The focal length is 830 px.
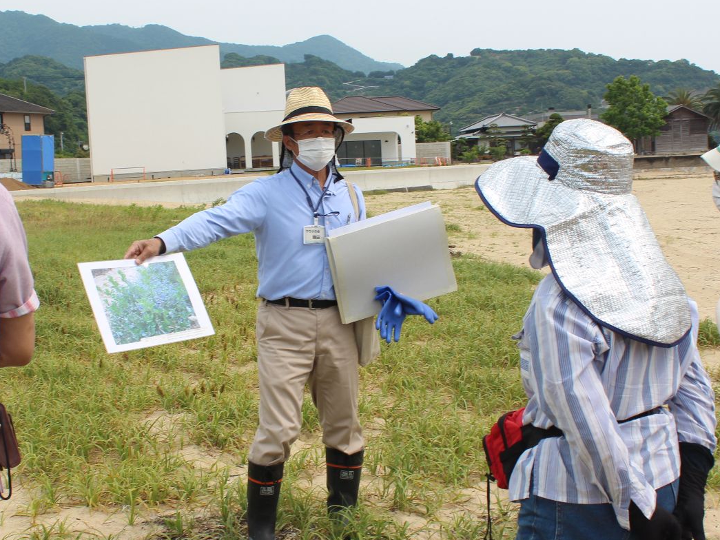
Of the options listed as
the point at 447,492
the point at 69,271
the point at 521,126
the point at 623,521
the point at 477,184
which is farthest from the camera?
the point at 521,126

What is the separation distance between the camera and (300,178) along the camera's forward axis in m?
3.48

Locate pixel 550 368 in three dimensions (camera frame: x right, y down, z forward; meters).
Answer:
(0.41, 0.21, 1.82)

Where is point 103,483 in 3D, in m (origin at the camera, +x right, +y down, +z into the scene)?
(-1.26, 1.05, 3.97)

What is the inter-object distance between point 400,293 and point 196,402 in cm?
230

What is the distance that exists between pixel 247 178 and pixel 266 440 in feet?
104

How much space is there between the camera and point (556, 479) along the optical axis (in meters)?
1.91

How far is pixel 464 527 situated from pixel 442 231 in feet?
4.32

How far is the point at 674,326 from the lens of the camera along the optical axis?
192 centimetres

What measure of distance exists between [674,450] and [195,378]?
14.5 feet

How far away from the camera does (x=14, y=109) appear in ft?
173

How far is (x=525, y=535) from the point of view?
1991 millimetres

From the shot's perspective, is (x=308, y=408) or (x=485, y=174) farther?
(x=308, y=408)

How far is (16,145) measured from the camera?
177ft

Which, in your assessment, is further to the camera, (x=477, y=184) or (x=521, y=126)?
(x=521, y=126)

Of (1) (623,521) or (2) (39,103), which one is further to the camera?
(2) (39,103)

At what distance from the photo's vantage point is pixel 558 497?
1896 millimetres

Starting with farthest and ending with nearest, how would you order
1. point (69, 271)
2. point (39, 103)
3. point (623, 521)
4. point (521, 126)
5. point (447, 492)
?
1. point (39, 103)
2. point (521, 126)
3. point (69, 271)
4. point (447, 492)
5. point (623, 521)

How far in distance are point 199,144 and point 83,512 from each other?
42654 millimetres

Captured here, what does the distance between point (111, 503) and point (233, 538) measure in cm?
75

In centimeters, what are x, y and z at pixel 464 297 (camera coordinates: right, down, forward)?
(108, 30, 879)

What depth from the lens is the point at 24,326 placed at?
1.94m

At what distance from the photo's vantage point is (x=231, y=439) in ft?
15.4
